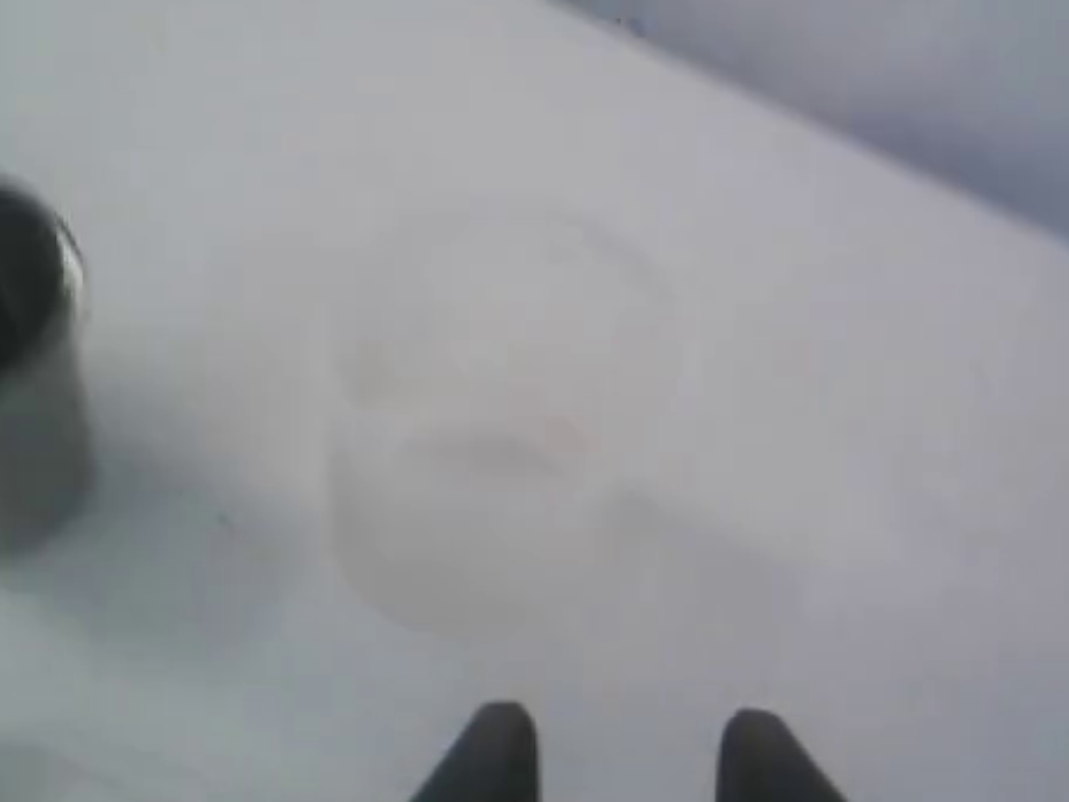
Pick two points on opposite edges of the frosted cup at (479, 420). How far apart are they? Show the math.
Physical span ~ 12.5 cm
Edges: (334, 417), (655, 424)
Apparent span = sqrt((655 - 334)**2 + (424 - 417)**2) = 321 px
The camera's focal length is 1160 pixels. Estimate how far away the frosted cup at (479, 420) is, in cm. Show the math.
Distance = focal length * physical span / apparent span = 1160 * 12.5 / 321 = 45.2 cm
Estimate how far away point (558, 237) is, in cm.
50.8
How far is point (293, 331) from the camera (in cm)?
45.7
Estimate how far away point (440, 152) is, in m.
0.523
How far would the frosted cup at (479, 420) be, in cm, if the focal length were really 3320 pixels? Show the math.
Distance = focal length * physical span / apparent span = 3320 * 12.5 / 321 = 129.3 cm
